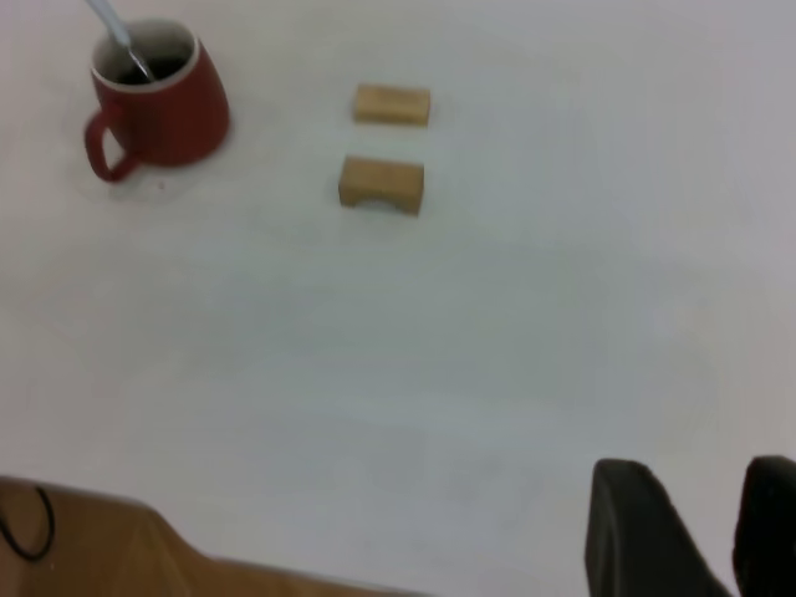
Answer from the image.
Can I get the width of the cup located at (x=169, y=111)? About 9.0 cm, judging by the image.
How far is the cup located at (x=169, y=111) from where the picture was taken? Close to 55.1 cm.
